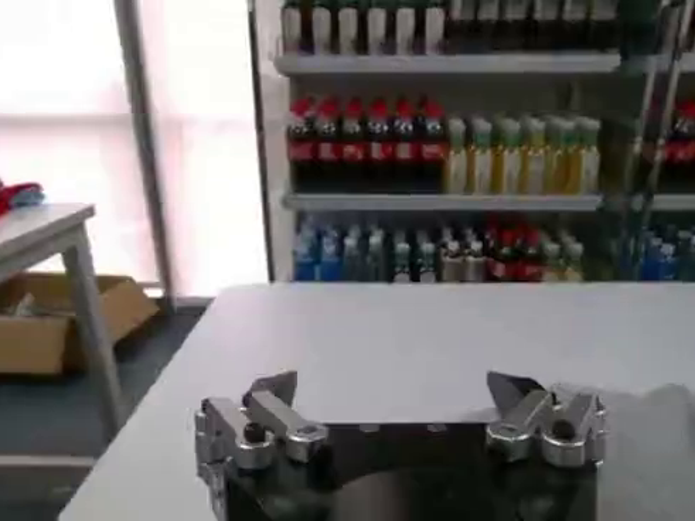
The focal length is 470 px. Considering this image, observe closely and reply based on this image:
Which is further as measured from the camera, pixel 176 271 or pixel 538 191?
pixel 176 271

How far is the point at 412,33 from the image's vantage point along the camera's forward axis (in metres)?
1.192

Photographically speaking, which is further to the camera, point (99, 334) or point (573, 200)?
point (573, 200)

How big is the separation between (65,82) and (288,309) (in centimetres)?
189.4

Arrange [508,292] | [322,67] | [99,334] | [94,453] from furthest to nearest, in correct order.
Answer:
[94,453] → [322,67] → [99,334] → [508,292]

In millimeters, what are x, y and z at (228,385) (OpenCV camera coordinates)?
(-96, 101, 380)

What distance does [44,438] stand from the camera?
1491 millimetres

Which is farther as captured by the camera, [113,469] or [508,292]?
[508,292]

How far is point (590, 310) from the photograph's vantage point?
486 mm

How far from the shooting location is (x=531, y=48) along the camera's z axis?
3.951ft

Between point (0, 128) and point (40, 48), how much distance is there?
376 millimetres

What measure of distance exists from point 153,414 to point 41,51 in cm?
205.1

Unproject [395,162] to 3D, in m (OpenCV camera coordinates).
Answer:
(0.133, -0.268, 1.275)

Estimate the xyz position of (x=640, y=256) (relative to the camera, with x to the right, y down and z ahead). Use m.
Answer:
(0.770, -0.009, 1.189)

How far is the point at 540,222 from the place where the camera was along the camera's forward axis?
4.852 feet

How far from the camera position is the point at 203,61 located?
6.007ft

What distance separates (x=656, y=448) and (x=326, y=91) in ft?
4.701

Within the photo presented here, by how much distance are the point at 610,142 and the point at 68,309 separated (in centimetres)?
210.0

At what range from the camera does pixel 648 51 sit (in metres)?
1.045

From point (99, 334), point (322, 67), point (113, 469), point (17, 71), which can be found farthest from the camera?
point (17, 71)

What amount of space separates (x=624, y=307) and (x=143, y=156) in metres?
1.876

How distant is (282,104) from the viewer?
1.318 metres

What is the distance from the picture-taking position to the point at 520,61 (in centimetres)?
115.8
